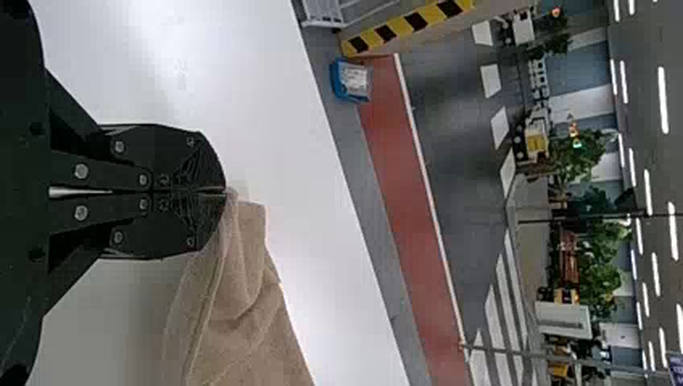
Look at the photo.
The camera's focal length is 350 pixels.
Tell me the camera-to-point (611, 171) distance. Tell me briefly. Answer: It's roughly 10.81 metres from the lens.
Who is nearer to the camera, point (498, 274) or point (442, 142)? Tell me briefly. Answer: Point (442, 142), I think.
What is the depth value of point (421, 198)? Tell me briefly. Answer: Somewhere near 3.01 metres.
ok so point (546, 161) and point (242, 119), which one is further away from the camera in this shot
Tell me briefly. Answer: Point (546, 161) is deeper.
